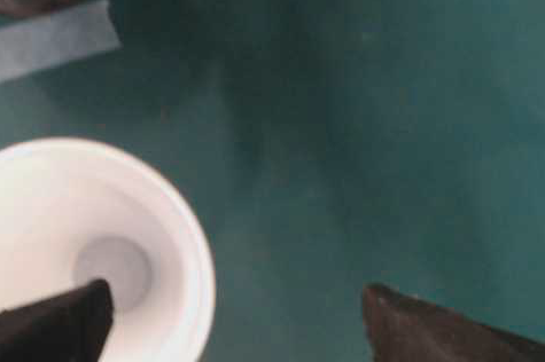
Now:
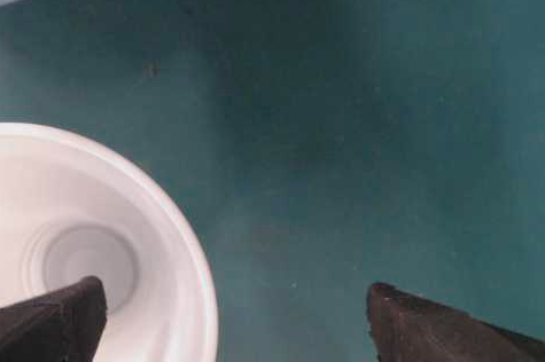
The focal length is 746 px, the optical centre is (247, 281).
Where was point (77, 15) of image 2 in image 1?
[106, 72]
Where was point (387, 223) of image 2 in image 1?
[356, 233]
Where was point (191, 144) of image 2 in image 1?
[196, 171]
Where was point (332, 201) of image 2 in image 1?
[311, 215]
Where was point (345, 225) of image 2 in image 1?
[323, 234]
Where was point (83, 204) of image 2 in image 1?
[110, 216]
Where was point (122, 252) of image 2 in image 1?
[141, 258]
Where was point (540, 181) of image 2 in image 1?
[481, 197]
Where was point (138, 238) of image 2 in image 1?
[154, 246]
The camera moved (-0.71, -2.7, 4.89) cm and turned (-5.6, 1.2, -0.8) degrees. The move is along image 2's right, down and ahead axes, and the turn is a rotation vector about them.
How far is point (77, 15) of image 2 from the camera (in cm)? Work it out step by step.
In image 1: (106, 72)
Lens distortion: small
Corrected for the turn = (106, 72) rotated by (5.6, -1.2, 0.8) degrees = (88, -12)
Parallax in y = -12 − 15 = -27 px
Pixels from centre = -12 − 281 = -293 px
Depth = (focal length × move down − pixels from centre × move ahead) / parallax = (746 × (-2.7) − (-293) × 4.89) / (-27) = (-2014.2 − (-1432.77)) / (-27) = -581.43 / (-27) = 21.5 cm
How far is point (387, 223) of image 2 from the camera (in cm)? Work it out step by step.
In image 1: (356, 233)
Lens distortion: small
Corrected for the turn = (356, 233) rotated by (5.6, -1.2, 0.8) degrees = (342, 161)
Parallax in y = 161 − 223 = -62 px
Pixels from centre = 161 − 281 = -120 px
Depth = (focal length × move down − pixels from centre × move ahead) / parallax = (746 × (-2.7) − (-120) × 4.89) / (-62) = (-2014.2 − (-586.8)) / (-62) = -1427.4 / (-62) = 23.0 cm
